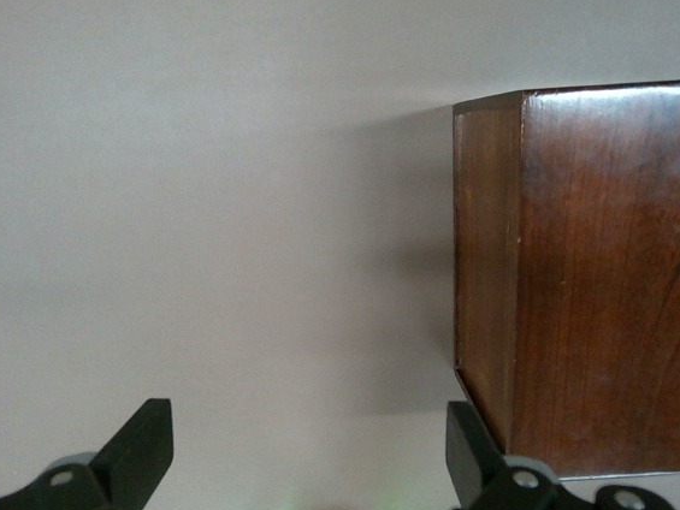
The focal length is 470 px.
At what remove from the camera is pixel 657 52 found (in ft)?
1.74

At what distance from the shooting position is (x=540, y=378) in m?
0.40

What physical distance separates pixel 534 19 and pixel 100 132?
521 millimetres

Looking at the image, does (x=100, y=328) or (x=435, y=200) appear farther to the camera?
(x=100, y=328)

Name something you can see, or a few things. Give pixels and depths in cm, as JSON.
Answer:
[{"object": "box", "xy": [599, 282], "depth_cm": 37.9}]

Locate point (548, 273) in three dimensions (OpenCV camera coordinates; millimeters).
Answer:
(168, 15, 376)

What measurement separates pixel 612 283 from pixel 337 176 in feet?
1.03

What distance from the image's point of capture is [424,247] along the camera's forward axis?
588 mm

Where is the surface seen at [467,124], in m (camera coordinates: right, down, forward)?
(0.134, -0.137, 0.488)

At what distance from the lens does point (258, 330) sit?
2.018ft

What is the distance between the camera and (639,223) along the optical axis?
0.37 m

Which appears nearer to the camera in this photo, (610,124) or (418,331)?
(610,124)

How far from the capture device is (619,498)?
0.322ft

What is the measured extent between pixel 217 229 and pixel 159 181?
9.0 centimetres

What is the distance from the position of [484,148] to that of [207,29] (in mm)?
335

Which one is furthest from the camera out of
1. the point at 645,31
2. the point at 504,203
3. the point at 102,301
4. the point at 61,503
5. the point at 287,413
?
the point at 287,413

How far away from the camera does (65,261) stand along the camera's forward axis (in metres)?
0.59

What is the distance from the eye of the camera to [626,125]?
347 millimetres
